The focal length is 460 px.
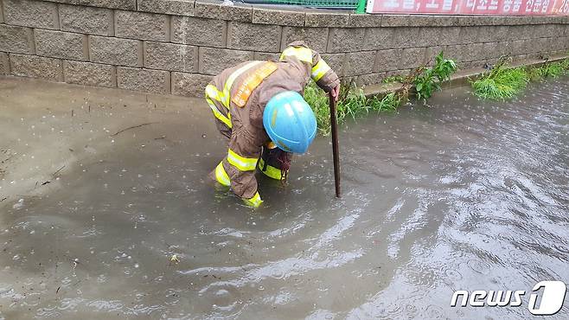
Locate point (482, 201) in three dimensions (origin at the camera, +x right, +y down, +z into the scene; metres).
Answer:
(1.70, 0.35, 3.94)

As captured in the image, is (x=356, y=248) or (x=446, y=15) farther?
(x=446, y=15)

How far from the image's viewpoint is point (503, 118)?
19.9 ft

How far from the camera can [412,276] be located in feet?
9.80

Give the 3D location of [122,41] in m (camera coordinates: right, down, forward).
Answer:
(-1.80, -1.31, 5.08)

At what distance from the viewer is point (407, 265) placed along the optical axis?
3.09 m

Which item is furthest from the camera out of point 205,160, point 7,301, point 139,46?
point 139,46

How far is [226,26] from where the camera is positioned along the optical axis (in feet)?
16.6

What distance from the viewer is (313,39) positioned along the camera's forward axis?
536 centimetres

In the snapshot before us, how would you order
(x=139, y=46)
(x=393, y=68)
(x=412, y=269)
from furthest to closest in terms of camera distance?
(x=393, y=68)
(x=139, y=46)
(x=412, y=269)

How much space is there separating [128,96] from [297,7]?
2.22 meters

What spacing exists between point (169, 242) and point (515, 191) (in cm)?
305

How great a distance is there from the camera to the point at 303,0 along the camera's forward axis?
18.0 feet

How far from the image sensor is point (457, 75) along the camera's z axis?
7.12 meters

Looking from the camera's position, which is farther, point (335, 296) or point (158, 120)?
point (158, 120)

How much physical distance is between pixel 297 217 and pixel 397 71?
3702mm

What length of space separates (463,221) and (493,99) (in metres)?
3.85

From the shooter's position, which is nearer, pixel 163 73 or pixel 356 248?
pixel 356 248

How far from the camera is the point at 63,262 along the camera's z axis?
2770mm

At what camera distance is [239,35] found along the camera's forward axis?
511 centimetres

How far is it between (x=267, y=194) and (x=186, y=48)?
228 centimetres

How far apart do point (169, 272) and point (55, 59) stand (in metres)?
3.53

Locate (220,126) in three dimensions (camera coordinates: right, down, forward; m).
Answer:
(-0.53, -0.27, 3.77)
